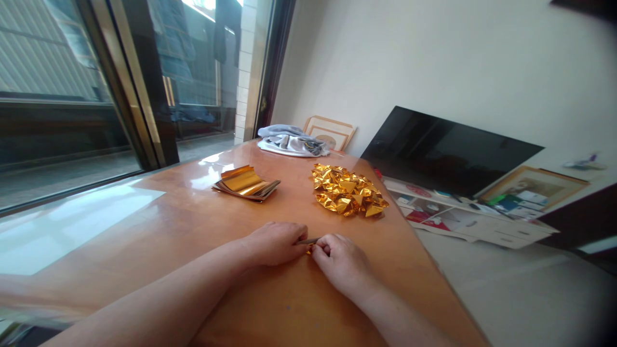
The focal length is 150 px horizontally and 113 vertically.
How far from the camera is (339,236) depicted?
12.50 inches

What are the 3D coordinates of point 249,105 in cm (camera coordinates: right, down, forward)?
(-48.9, -78.2, 124.7)

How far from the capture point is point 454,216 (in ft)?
5.542

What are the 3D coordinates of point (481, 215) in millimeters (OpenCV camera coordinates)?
(1826, 532, 1646)

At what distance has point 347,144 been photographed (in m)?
1.549

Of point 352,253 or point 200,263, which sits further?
point 352,253

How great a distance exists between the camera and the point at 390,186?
4.836ft

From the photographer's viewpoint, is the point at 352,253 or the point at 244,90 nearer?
the point at 352,253

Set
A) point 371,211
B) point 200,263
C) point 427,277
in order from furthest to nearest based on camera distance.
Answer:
point 371,211 → point 427,277 → point 200,263

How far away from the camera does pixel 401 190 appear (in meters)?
1.458

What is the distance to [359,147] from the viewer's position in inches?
57.71

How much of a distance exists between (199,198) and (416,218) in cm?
207.1

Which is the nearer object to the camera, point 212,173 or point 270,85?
point 212,173

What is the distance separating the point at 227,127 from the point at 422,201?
2.630 meters

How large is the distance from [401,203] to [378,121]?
104.9 cm

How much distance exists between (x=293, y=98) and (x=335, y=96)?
0.381m

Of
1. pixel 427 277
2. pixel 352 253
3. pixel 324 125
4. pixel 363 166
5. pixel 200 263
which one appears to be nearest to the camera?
pixel 200 263

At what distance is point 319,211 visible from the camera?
1.520 feet

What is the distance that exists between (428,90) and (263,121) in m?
1.300

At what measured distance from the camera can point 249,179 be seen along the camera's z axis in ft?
1.500

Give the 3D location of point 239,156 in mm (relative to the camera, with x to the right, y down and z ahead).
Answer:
(-748, -298, 1633)

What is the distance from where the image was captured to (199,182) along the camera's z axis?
448 mm

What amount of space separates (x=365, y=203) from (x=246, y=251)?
40.1cm
